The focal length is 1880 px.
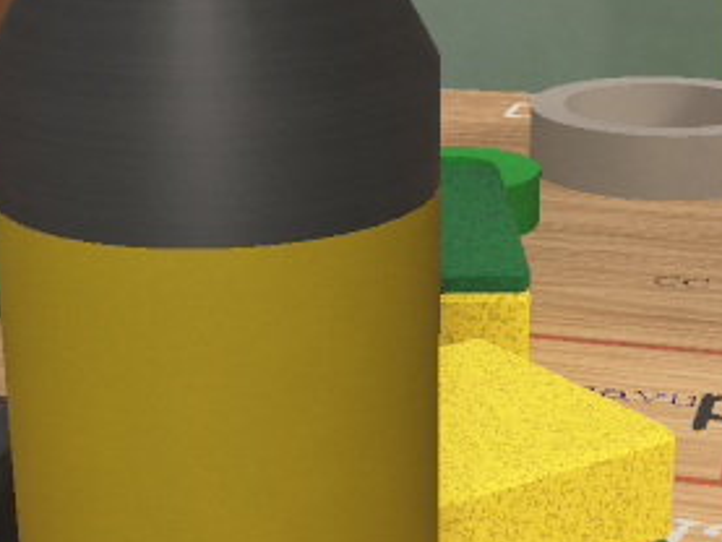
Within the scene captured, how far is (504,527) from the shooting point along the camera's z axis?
1.239ft

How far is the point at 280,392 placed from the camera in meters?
0.259

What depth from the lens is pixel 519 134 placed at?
0.785 m

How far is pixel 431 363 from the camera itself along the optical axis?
0.922 ft

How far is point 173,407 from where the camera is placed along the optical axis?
10.18 inches

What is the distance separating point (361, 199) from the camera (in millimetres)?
258

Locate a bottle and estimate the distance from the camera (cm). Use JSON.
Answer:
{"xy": [222, 358], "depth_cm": 25.6}
